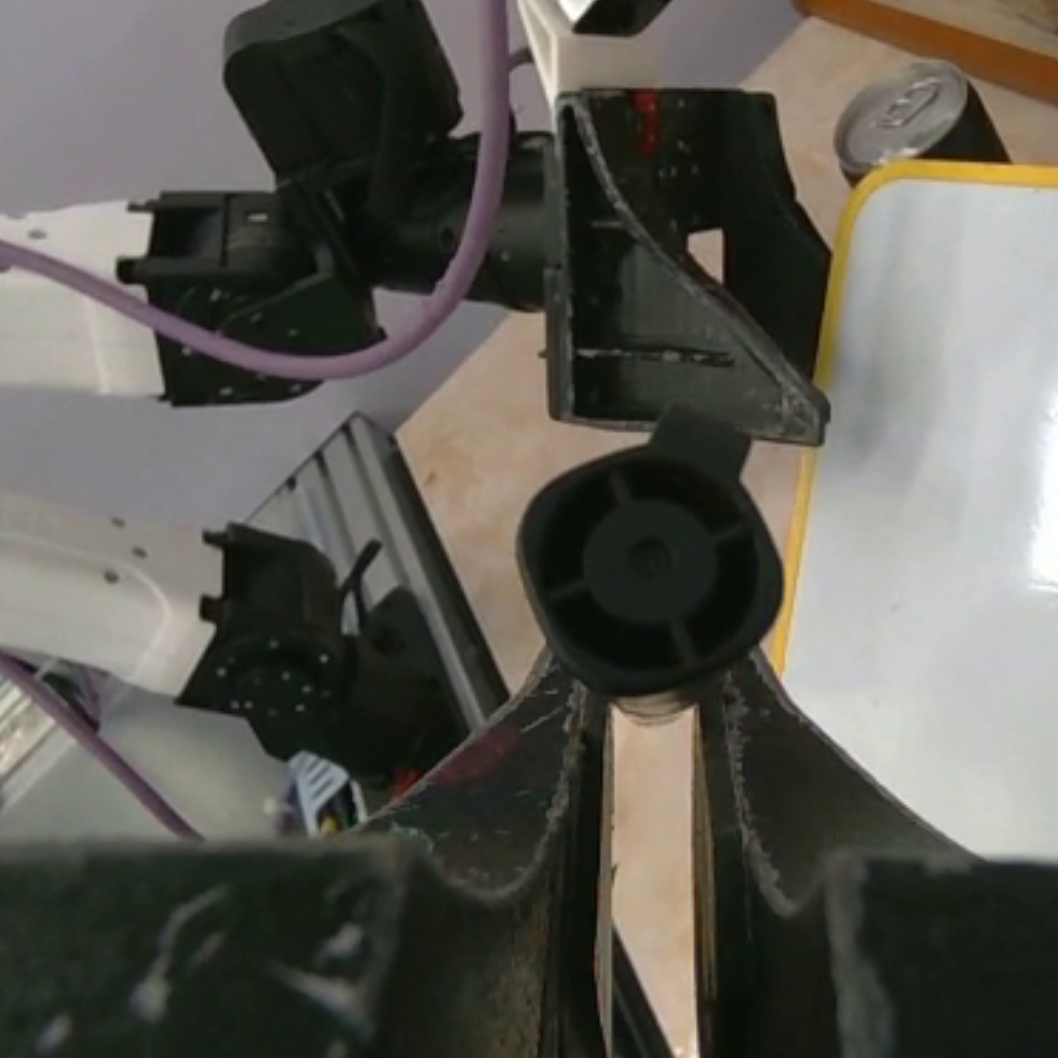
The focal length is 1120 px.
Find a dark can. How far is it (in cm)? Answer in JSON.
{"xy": [917, 112], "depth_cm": 40.8}
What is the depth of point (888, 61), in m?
0.693
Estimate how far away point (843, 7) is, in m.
0.745
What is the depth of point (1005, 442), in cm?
29.2
